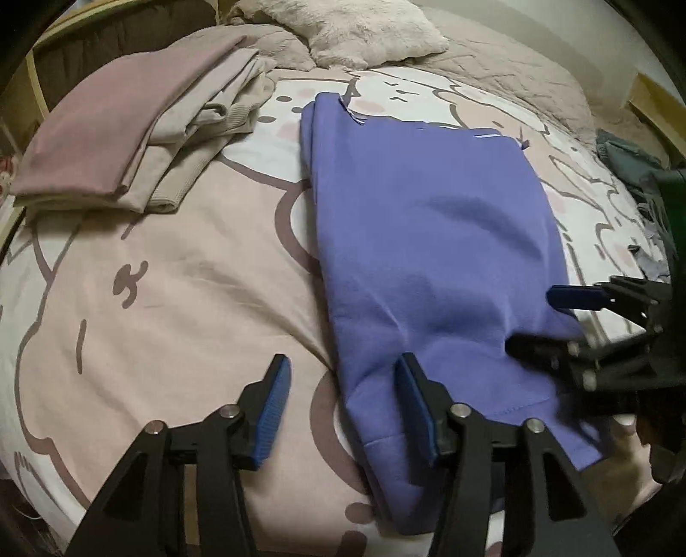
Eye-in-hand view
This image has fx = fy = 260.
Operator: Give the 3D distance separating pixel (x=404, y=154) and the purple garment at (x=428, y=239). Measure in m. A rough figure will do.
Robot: approximately 0.11 metres
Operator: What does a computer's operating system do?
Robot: It manages the computer's hardware and lets other programs run on it.
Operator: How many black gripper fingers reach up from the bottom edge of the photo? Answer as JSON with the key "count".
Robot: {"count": 2}
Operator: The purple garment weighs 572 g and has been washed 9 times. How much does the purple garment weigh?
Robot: 572 g
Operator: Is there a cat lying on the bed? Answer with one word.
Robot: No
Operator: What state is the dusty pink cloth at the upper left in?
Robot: Folded, on a pile
